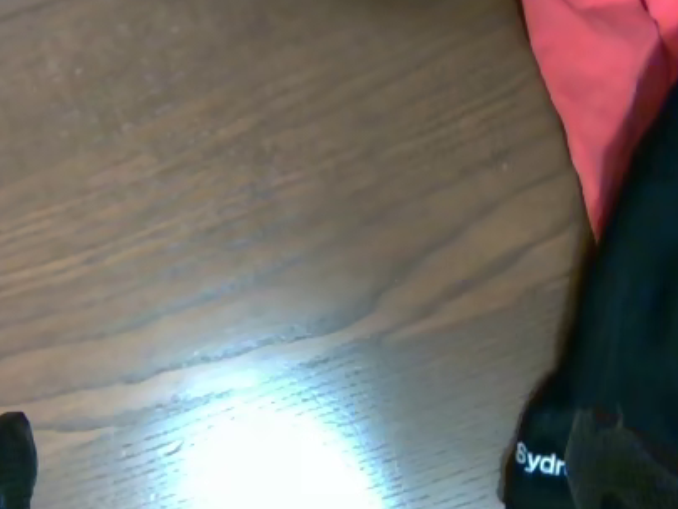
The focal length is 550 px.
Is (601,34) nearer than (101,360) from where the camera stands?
Yes

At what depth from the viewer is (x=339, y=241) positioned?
0.823ft

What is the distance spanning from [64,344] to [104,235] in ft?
0.189

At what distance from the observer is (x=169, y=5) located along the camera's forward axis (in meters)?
0.233

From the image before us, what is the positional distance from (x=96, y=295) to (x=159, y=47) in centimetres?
11.8

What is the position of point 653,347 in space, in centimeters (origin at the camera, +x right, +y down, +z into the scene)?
(13.6, 4.1, 24.6)

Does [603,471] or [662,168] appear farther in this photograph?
[662,168]

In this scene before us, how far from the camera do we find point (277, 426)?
0.262 m

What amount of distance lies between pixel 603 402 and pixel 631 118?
0.125m

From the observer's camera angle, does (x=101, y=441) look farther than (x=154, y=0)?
Yes

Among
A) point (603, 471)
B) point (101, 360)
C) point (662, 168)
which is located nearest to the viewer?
point (603, 471)

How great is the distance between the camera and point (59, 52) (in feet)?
0.764

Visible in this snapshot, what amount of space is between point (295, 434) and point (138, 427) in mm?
77

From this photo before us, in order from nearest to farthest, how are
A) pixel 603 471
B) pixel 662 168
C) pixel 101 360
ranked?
pixel 603 471 → pixel 662 168 → pixel 101 360

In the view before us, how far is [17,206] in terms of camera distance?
0.241m

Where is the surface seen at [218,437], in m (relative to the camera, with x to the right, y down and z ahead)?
(-0.059, 0.090, 0.261)

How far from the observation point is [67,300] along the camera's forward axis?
0.816 feet

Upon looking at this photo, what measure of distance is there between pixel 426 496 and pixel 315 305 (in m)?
0.111

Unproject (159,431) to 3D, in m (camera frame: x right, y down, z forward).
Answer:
(-0.088, 0.087, 0.260)

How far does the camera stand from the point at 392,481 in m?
0.269

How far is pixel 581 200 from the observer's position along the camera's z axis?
0.831ft

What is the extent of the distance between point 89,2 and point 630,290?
0.266 m

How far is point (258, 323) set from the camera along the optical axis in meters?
0.254
